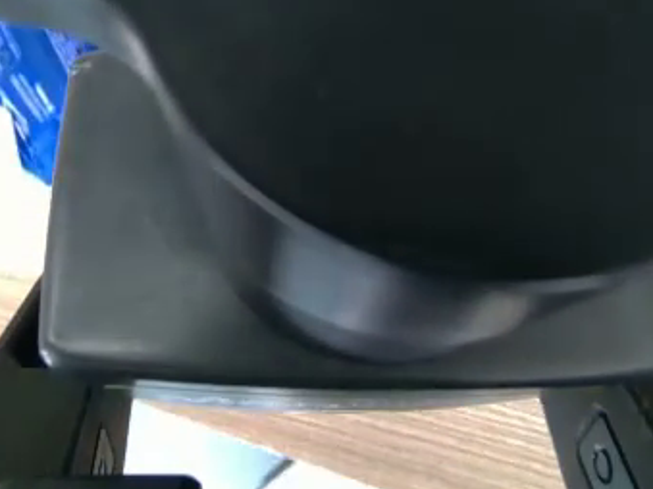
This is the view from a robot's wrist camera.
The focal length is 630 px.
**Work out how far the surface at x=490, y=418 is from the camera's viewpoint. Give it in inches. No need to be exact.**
Looks like 13 in.

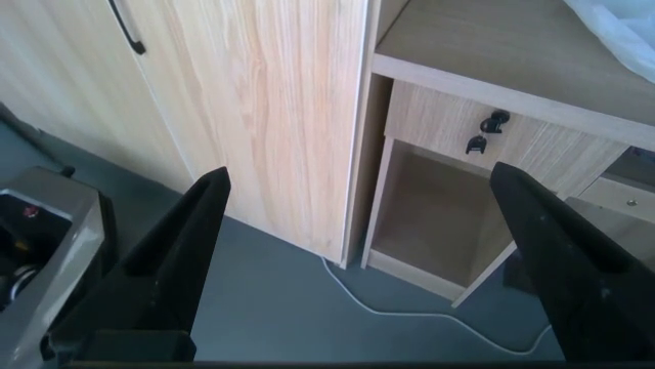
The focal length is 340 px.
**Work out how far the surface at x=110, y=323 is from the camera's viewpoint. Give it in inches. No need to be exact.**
Looks like 3 in.

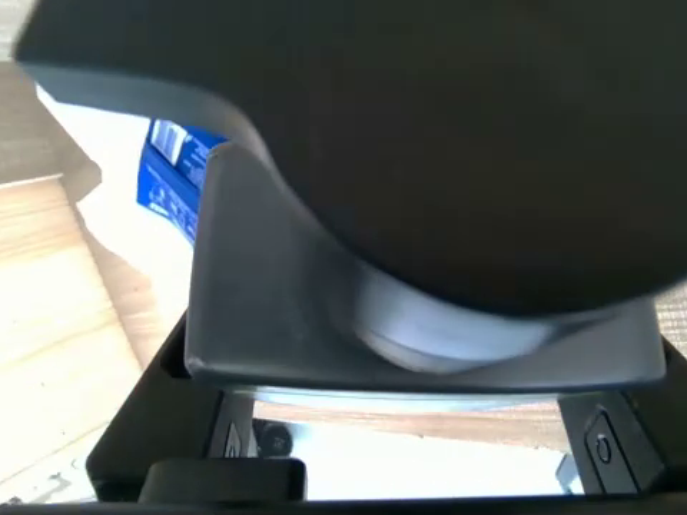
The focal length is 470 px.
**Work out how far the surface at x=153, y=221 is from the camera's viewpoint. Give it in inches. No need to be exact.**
Looks like 16 in.

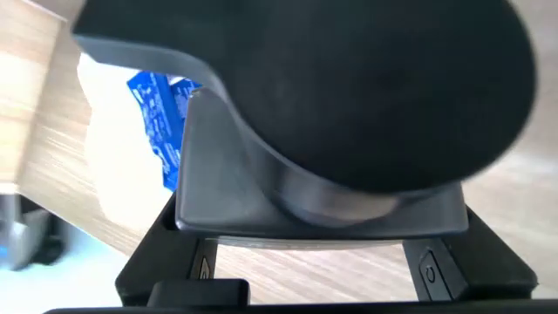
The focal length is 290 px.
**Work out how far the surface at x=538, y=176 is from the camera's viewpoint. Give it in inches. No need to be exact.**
Looks like 10 in.

